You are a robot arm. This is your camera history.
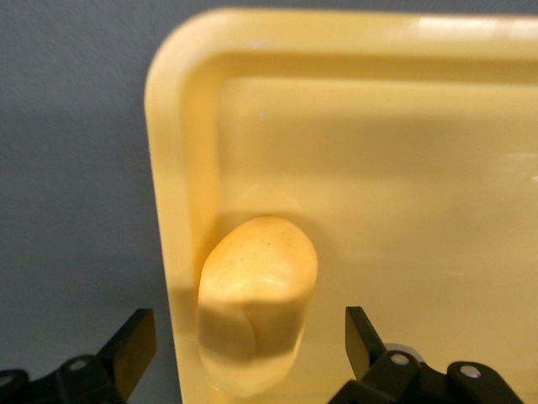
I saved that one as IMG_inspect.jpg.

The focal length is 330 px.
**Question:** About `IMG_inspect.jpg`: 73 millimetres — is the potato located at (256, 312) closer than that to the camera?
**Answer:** No

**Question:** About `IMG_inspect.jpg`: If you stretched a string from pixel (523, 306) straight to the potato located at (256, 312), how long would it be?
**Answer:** About 184 millimetres

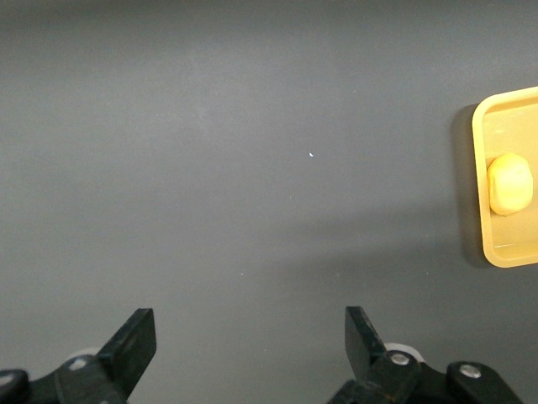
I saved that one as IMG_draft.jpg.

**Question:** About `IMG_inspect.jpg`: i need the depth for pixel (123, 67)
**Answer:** About 156 millimetres

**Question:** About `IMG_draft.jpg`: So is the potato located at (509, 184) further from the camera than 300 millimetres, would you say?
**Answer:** Yes

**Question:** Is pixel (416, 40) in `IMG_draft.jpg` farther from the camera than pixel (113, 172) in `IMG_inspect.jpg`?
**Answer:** Yes

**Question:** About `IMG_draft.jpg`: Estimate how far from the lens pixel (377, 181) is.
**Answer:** About 518 millimetres

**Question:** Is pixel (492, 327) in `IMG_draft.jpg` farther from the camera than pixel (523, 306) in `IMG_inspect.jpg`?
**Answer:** Yes

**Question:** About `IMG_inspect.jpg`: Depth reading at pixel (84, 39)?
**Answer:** About 151 millimetres

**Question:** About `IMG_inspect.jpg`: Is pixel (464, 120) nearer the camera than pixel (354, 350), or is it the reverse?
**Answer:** Pixel (354, 350)

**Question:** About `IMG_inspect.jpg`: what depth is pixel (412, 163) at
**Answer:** About 173 millimetres

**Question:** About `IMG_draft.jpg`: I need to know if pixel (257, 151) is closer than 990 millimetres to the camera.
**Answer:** Yes

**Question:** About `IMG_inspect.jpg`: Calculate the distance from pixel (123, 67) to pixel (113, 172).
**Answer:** About 55 millimetres

